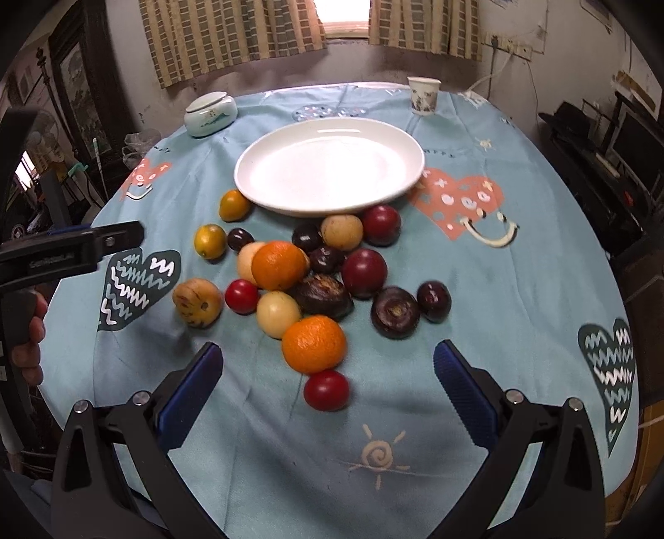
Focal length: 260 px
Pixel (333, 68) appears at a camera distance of 88.8 cm.
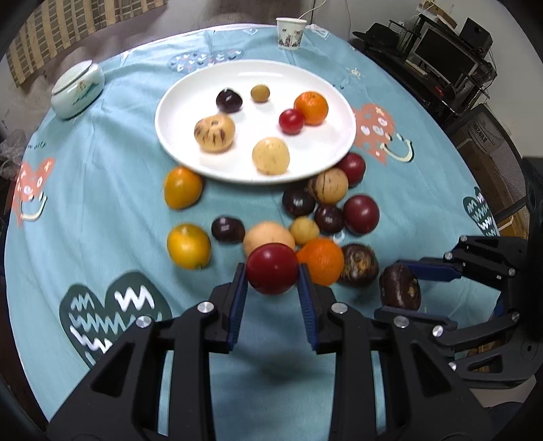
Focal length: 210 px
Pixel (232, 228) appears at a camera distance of 17.3 cm.
